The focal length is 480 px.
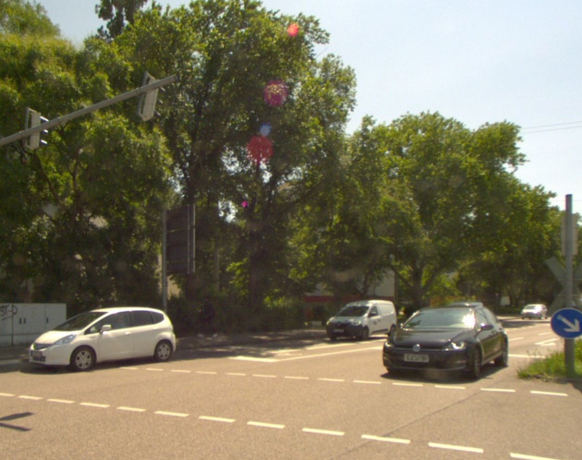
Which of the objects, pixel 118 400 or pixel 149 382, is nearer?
pixel 118 400

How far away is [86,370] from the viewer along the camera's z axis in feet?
33.6

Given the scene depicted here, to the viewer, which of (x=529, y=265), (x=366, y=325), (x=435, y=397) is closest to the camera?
(x=435, y=397)

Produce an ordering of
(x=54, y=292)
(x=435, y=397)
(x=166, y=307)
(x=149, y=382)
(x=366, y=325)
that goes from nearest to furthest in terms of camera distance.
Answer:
(x=435, y=397) < (x=149, y=382) < (x=54, y=292) < (x=166, y=307) < (x=366, y=325)

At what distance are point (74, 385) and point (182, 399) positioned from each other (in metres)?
2.89

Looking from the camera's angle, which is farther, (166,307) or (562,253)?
(562,253)

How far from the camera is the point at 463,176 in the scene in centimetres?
4219

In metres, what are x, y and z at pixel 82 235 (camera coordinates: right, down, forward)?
(-8.57, 0.19, 18.52)

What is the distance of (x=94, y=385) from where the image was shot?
8928mm

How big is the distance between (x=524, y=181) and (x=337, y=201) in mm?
24169

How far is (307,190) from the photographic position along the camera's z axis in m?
27.9

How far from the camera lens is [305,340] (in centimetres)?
2211

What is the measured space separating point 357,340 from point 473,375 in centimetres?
1131

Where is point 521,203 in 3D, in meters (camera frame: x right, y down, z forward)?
(19.12, -1.87, 44.91)

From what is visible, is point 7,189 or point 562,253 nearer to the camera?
point 7,189

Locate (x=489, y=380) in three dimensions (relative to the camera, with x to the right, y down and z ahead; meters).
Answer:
(3.93, 3.08, 9.99)

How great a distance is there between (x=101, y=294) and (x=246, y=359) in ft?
25.8

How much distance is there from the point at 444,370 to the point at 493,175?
39.1 metres

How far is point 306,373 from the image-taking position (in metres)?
10.8

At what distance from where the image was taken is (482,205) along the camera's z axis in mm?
44493

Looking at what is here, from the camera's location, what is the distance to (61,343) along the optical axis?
398 inches

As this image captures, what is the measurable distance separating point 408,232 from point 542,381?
91.4 feet

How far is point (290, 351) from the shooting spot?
15944 millimetres
